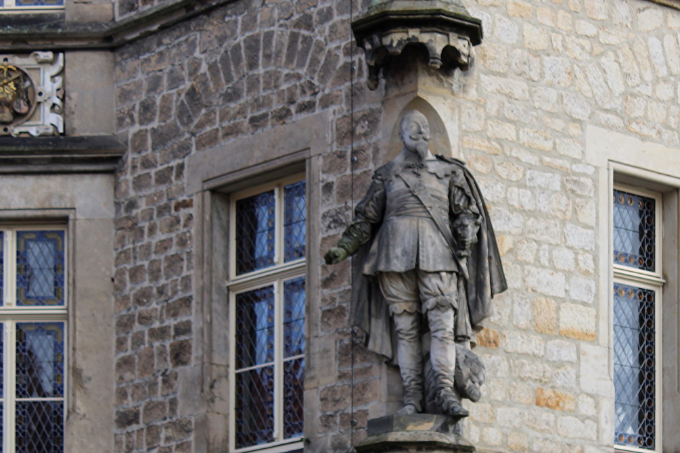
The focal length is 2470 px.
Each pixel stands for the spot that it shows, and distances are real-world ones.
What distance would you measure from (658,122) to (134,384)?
4.07 m

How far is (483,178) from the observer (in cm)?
1548

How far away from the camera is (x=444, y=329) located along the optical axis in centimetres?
1483

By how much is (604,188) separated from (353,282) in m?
1.96

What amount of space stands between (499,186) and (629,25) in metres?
1.74

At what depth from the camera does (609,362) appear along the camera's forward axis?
1599 cm

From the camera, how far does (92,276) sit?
57.8 feet

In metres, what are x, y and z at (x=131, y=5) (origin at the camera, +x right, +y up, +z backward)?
(-1.50, 1.59, -17.86)

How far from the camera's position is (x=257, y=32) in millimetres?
16654

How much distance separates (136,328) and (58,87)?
1.92 m

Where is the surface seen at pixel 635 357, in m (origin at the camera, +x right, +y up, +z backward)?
(1.98, -0.88, -16.55)

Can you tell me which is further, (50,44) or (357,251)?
(50,44)

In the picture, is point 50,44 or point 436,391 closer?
point 436,391

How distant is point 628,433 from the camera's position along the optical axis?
1635 cm

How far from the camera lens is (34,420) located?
58.0 feet

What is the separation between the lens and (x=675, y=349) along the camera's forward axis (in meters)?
16.5

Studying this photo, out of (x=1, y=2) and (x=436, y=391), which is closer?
(x=436, y=391)

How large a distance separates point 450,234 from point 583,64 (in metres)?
1.91

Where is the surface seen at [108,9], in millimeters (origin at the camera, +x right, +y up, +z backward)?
(-1677, 1577, -18005)

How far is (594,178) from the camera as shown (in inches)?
636

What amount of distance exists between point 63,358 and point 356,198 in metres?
3.11
